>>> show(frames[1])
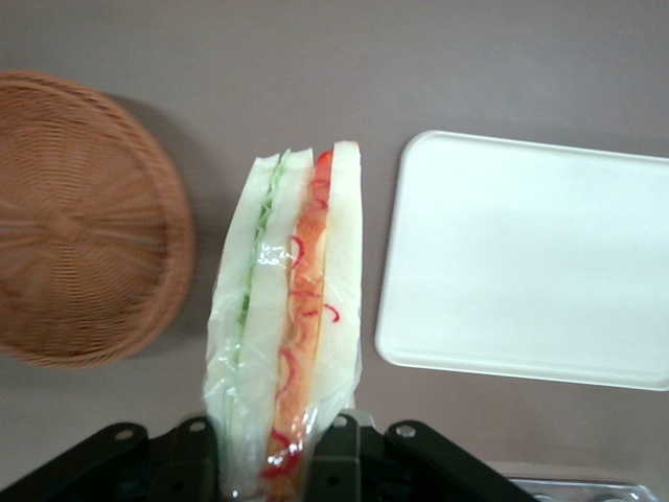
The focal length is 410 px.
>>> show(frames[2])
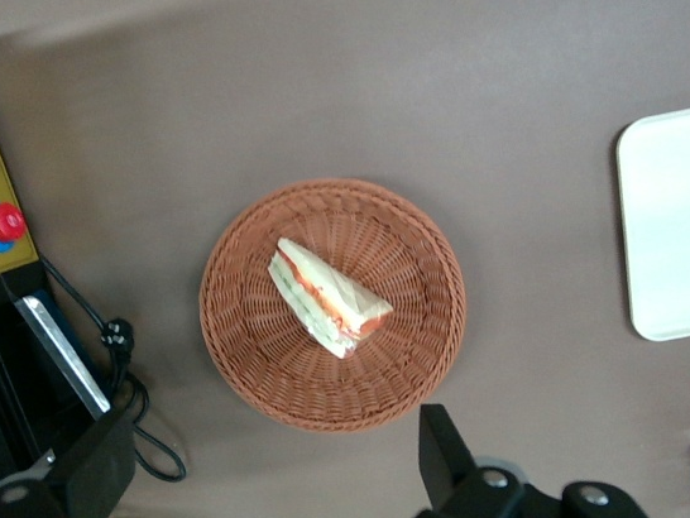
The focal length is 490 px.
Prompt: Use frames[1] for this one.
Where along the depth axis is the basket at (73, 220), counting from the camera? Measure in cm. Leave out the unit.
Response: 43.0

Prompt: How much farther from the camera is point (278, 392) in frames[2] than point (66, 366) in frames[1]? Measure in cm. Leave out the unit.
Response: 16.2

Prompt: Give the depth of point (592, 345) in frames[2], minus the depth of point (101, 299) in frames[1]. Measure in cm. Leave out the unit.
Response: 15.5

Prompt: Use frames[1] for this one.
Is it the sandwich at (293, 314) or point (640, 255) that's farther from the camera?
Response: point (640, 255)

